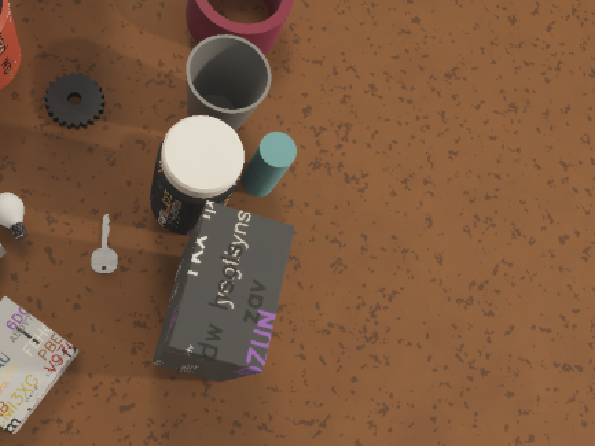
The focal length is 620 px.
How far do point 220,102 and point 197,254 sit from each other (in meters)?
0.248

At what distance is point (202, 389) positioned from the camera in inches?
20.44

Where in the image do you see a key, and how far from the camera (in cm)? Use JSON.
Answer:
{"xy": [105, 253], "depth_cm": 52.5}

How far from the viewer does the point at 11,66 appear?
52.7 cm

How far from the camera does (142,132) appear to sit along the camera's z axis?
568 millimetres

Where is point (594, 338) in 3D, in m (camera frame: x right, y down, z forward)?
(0.282, 0.112, 0.641)

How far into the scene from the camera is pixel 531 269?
0.643m

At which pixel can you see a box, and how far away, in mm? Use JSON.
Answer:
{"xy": [8, 365], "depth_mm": 454}

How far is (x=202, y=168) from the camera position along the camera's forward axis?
453mm

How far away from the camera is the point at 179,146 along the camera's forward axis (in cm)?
45.2

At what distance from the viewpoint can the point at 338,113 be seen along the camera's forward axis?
632 millimetres

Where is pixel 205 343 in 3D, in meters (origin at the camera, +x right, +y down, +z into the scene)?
(-0.056, 0.074, 0.373)

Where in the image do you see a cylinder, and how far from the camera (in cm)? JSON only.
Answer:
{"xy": [268, 163], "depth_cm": 51.3}

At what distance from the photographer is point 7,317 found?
0.463 m
